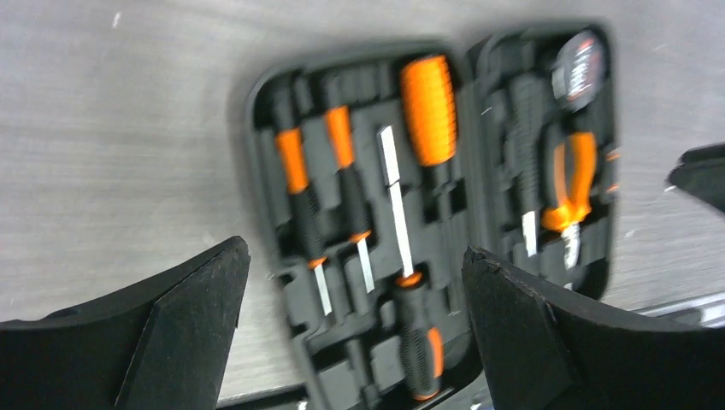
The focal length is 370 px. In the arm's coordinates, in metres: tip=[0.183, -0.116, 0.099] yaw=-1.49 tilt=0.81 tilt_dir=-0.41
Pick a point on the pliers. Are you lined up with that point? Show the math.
Pliers: at (567, 208)
Spot straight below the gripper: (304, 219)
Offset right in the image ≈ 0.228 m
Offset up in the image ≈ -0.011 m, after correcting for the viewing angle (in raw pixels, the point is above the landing spot)
Image right, in the arm's axes = (cos(yaw), sin(yaw)) = (cos(-1.49), sin(-1.49)) = (0.081, -0.997)
Image up, in the arm's axes = (-sin(yaw), cos(yaw)) = (0.997, 0.081)
Move = offset right * image right + offset up * image up = 0.228 * (0.081, -0.997) + (-0.011) * (0.997, 0.081) = (0.008, -0.228) m
Target = tip + move = (0.183, -0.116) + (0.008, -0.228) = (0.191, -0.344) m
Length of the move = sqrt(0.008^2 + (-0.228)^2) = 0.228 m
Lined up (within 0.02 m)? 0.228 >= 0.02, so no
